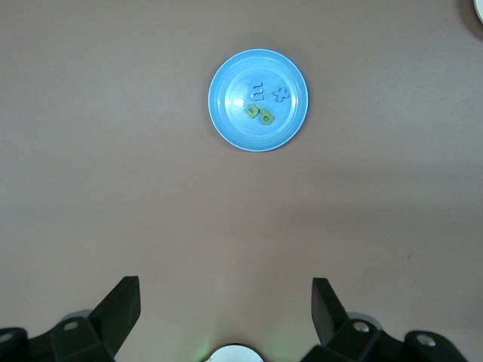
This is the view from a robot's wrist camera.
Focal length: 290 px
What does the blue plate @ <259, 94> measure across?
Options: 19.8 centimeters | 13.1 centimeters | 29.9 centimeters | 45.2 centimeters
19.8 centimeters
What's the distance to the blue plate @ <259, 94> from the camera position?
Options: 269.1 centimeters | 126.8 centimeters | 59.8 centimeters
59.8 centimeters
